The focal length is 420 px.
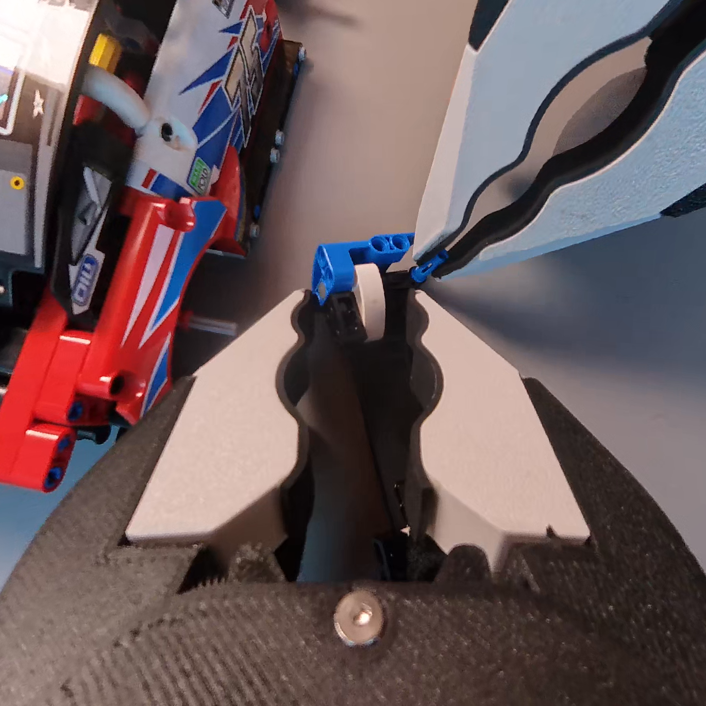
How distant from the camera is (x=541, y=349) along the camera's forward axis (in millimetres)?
151

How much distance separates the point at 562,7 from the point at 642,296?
0.113m

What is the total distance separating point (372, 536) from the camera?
0.143m

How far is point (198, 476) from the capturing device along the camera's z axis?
0.241 feet

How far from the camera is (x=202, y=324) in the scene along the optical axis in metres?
0.136

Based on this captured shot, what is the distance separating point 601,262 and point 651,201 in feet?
0.213

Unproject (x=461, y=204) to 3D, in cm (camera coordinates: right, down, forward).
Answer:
(3.0, -4.1, 11.1)

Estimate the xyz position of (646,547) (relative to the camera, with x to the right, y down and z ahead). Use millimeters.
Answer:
(44, 29, 62)

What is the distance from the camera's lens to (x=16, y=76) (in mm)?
93

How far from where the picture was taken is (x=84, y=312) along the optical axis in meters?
0.108

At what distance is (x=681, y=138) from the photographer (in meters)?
0.085

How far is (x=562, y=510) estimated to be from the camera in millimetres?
67

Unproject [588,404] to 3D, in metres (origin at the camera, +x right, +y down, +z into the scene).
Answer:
(0.085, 0.018, 0.148)

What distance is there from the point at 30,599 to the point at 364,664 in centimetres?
4.5

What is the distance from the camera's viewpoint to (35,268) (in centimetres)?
9.7

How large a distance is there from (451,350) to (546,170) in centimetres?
5.5

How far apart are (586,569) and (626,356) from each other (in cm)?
11.7
